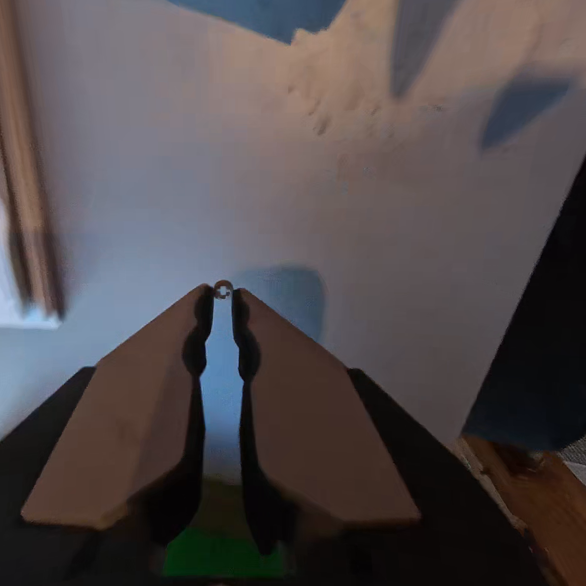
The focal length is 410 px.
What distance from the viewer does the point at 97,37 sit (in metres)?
0.17

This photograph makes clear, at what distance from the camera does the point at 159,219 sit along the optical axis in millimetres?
188

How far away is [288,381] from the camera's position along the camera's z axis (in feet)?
0.30

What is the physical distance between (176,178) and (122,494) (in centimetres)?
15.2

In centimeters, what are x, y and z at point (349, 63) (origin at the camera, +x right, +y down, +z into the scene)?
(1.9, -8.9, 17.5)

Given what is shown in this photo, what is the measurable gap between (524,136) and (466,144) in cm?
2.1

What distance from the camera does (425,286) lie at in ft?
0.66

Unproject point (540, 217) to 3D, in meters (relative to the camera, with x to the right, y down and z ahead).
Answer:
(0.099, -0.030, 0.194)

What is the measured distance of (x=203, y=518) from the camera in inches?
9.43

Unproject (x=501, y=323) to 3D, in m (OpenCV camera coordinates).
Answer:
(0.093, 0.016, 0.207)

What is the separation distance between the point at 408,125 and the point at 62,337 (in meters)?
0.20

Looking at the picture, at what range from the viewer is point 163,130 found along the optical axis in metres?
0.18

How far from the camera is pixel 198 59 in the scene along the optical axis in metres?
0.17

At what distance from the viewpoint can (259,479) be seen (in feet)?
0.22

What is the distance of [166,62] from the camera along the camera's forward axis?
0.561 ft

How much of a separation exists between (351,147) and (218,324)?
0.330ft
